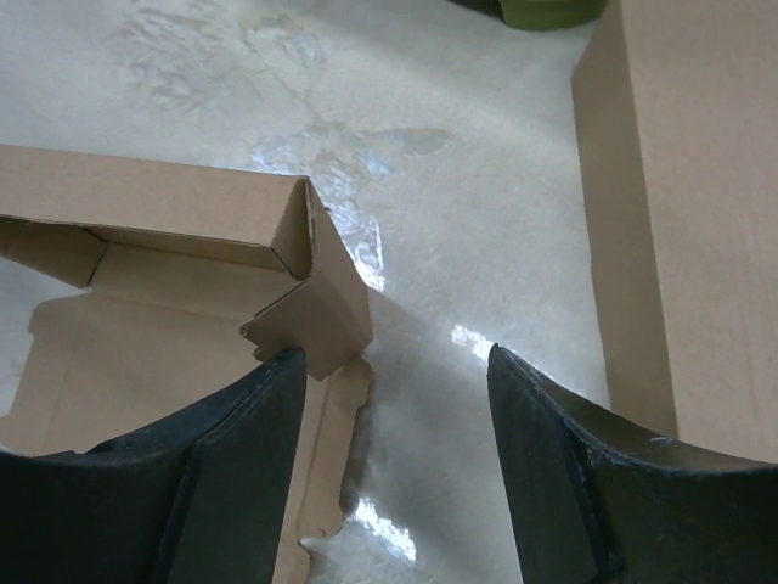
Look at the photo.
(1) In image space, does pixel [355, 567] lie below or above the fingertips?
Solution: Below
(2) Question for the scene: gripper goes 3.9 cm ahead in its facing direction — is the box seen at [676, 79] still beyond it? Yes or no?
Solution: Yes
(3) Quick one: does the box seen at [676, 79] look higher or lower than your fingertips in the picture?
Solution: Higher
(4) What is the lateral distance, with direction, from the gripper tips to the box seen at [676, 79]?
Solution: Right 9.1 cm
